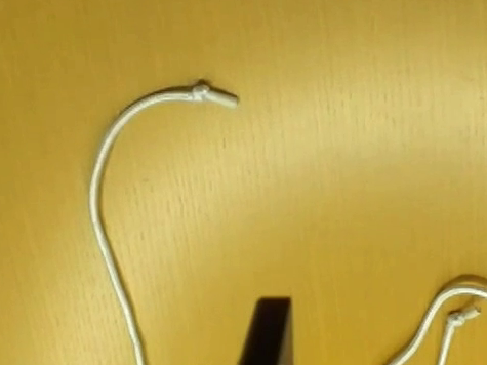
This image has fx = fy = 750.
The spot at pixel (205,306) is 0.0 cm above the table.
